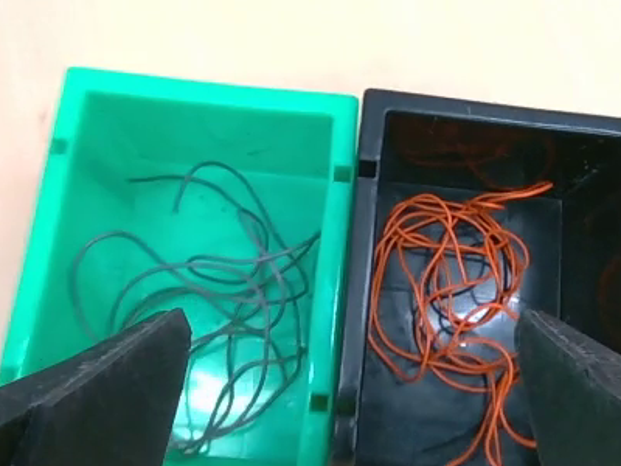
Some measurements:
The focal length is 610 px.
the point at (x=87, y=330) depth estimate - 28.7 cm.
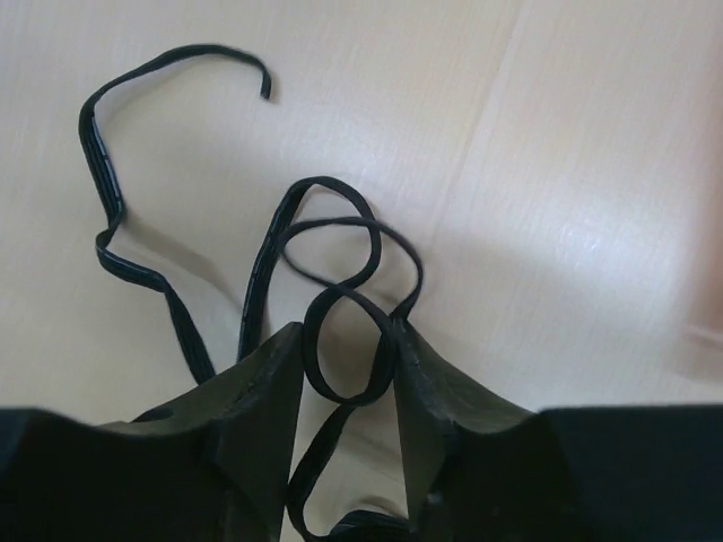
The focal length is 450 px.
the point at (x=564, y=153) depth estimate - 14.7 cm.
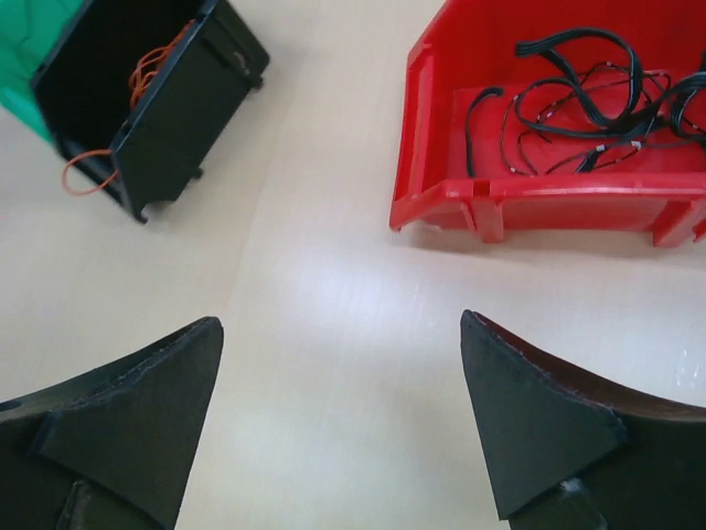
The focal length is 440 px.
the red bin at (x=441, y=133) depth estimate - 27.3 cm.
